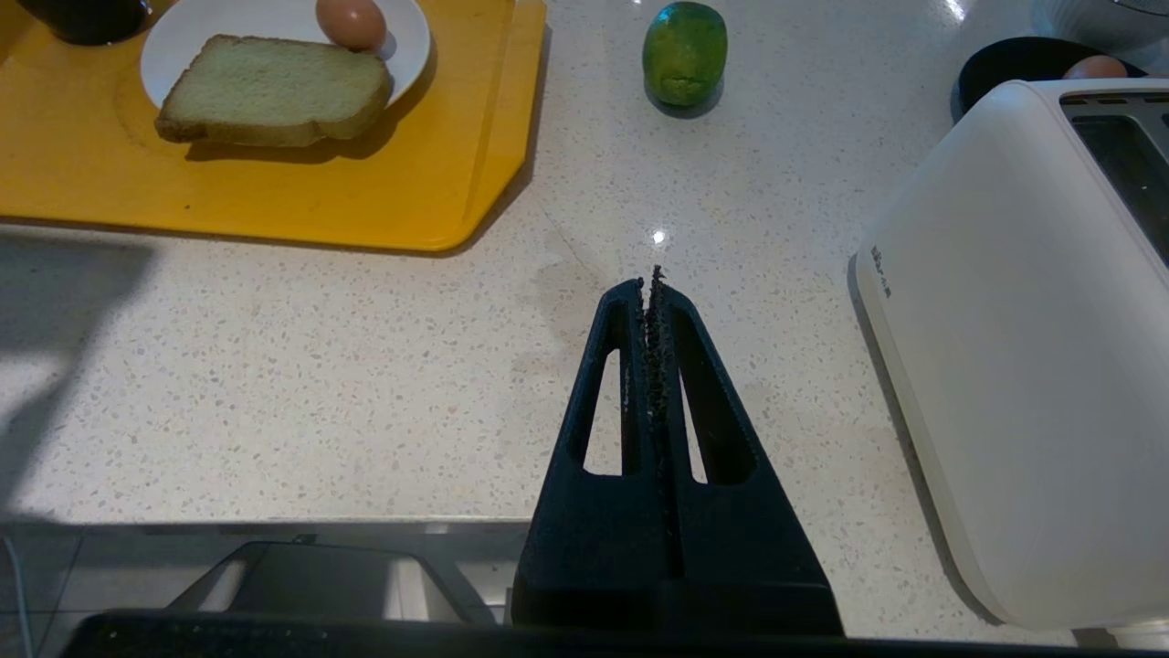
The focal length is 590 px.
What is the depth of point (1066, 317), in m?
0.228
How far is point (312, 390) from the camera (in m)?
0.332
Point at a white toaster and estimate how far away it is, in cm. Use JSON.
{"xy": [1032, 348], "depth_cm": 24.4}
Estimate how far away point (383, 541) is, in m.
0.307
